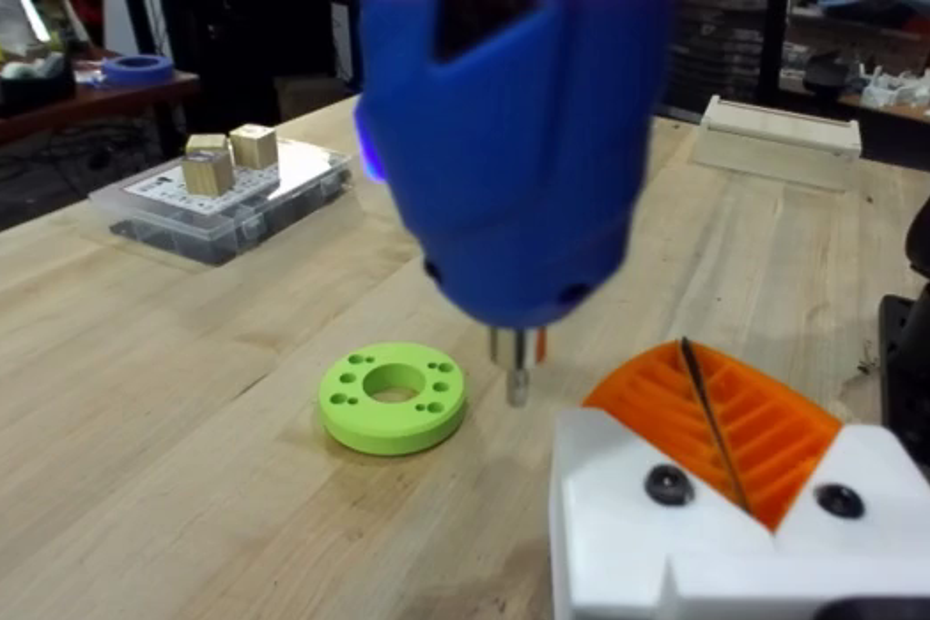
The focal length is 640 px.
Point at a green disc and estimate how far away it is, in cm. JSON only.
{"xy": [385, 424], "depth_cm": 35.9}
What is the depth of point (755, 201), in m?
0.720
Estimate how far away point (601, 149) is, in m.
0.085
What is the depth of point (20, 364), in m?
0.406
